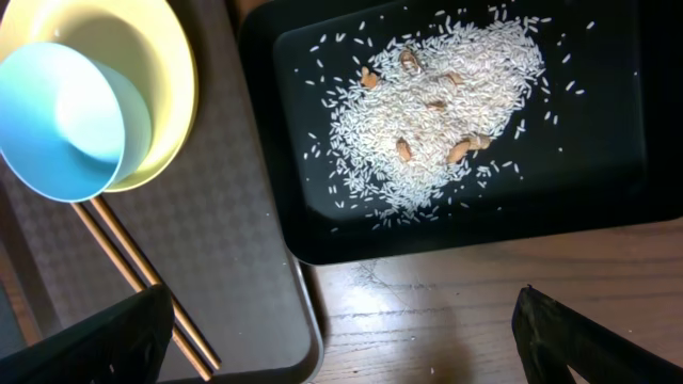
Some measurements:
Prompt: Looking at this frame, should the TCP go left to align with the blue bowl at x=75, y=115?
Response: yes

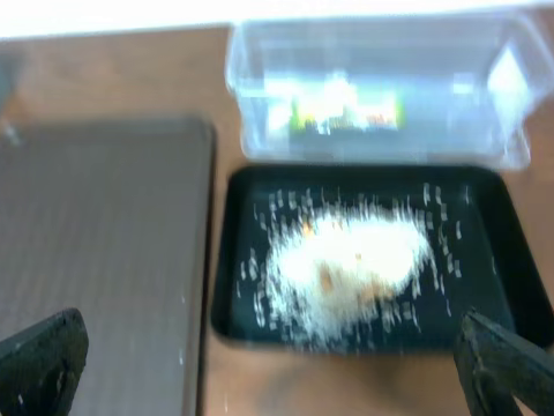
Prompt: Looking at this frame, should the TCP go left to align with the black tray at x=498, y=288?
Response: no

